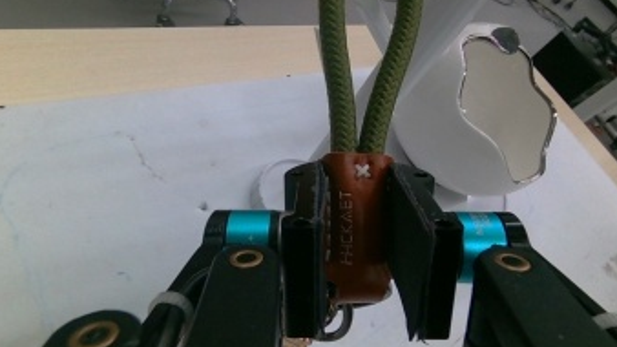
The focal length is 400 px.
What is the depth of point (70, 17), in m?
1.08
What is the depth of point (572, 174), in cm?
47.2
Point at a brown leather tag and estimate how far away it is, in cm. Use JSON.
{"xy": [356, 170], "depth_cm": 9.0}
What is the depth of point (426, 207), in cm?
7.8
